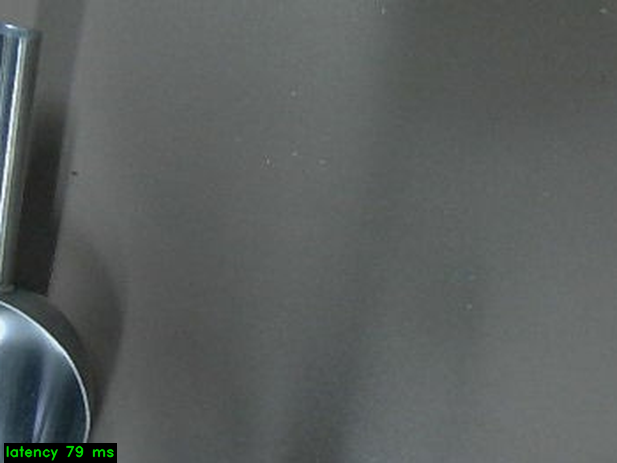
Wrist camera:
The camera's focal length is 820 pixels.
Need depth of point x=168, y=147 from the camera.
33.7 cm
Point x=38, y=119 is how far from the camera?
33.9 cm
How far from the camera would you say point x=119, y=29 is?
33.5 cm
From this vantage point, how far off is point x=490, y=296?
33.4 cm
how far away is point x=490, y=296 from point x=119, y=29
18.5 cm
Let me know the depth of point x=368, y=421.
33.9 cm
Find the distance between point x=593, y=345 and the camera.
33.3 cm
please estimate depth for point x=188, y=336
34.1 cm
